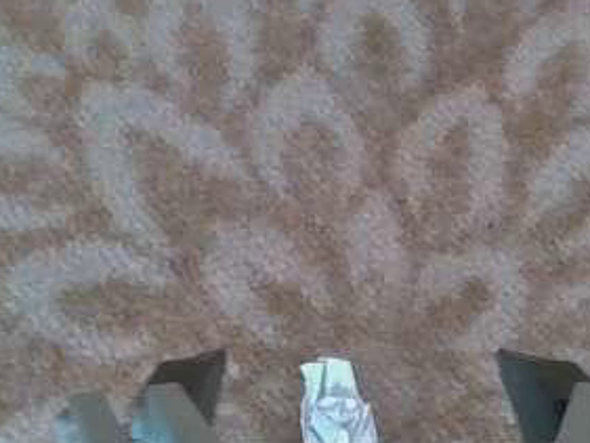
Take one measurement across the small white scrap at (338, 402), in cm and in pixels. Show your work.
True span ≈ 1.9 cm
Edges: (300, 404), (365, 402)
Span in pixels = √((365 − 300)² + (404 − 402)²) = 65 px
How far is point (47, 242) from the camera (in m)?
0.252
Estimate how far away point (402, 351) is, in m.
0.240
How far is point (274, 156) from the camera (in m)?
0.270
